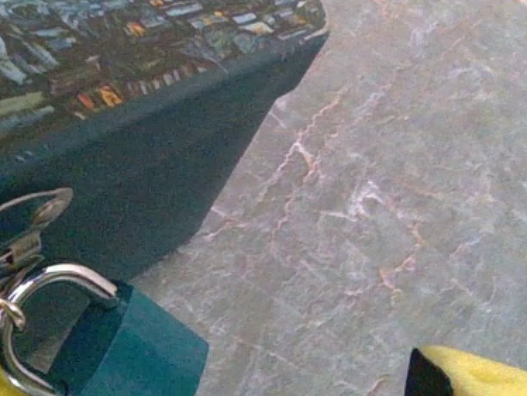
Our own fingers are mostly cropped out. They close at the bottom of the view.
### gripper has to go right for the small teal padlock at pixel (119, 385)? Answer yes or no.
no

